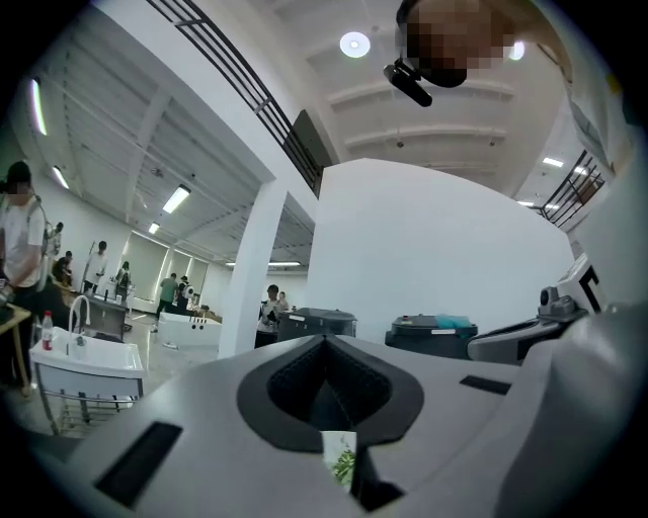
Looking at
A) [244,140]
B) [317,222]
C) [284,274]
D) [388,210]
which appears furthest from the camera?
[284,274]

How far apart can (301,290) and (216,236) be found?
3.044 metres

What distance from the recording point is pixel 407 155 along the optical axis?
432.5 cm

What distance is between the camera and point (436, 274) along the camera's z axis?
1492 mm

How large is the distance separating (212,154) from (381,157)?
17.370ft

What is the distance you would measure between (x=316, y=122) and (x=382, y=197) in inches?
100.04

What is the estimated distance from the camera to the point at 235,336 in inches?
41.11

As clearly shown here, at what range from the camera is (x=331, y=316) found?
43.17 inches

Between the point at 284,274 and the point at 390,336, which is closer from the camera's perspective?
the point at 390,336

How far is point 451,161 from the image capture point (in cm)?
395.6

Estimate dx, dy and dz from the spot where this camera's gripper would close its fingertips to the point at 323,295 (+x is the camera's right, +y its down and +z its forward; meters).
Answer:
(0.005, 0.402, 1.850)

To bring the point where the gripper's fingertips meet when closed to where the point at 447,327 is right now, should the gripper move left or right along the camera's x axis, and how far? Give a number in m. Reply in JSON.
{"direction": "right", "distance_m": 0.668}

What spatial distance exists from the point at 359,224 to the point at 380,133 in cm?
419.8

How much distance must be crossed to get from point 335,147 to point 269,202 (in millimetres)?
3251

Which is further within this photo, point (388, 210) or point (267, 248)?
point (388, 210)

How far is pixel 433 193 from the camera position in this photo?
5.826 feet

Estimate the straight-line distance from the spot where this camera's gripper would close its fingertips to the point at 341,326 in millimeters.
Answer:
1007

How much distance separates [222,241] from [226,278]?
2.386m

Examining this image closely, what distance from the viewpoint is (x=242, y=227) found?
3.180 m

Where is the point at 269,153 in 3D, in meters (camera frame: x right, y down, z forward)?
(-0.576, -1.185, 1.428)

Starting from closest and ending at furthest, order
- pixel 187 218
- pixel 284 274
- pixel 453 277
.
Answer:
pixel 453 277, pixel 187 218, pixel 284 274

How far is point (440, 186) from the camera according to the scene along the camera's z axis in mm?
1759

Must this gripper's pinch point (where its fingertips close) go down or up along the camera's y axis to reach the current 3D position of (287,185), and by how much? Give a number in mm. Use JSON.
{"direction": "up", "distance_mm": 969}

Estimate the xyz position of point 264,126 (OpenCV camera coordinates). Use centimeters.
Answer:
(-63.9, -149.2, 131.7)

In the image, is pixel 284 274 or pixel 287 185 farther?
pixel 284 274

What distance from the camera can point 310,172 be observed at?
259.3 cm

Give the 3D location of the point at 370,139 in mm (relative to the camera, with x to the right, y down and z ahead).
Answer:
(1526, -3924, 4034)
